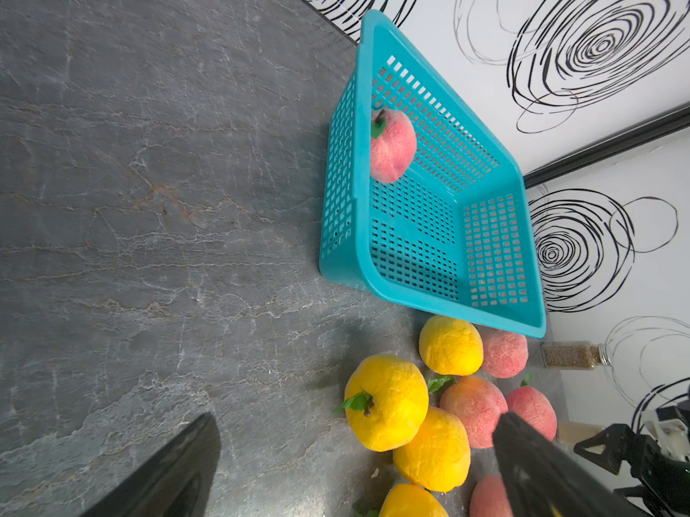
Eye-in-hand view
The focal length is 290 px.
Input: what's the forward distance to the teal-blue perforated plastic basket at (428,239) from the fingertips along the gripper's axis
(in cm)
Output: 34.2 centimeters.
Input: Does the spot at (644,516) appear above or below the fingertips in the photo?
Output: Below.
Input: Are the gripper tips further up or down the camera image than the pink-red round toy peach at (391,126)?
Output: Down.
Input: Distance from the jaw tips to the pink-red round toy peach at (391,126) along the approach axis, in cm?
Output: 28.0 centimeters.
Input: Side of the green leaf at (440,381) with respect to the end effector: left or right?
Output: Right.
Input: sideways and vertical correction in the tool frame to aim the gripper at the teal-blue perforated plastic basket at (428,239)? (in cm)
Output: 11.1 centimeters to the right; 8.3 centimeters down.
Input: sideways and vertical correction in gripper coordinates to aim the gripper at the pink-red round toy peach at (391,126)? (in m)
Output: 0.039 meters to the right; 0.068 meters up.
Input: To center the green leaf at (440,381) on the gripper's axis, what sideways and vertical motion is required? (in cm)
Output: 10.5 centimeters to the right; 19.8 centimeters down.
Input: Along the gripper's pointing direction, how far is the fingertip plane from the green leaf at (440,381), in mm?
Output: 194 millimeters.
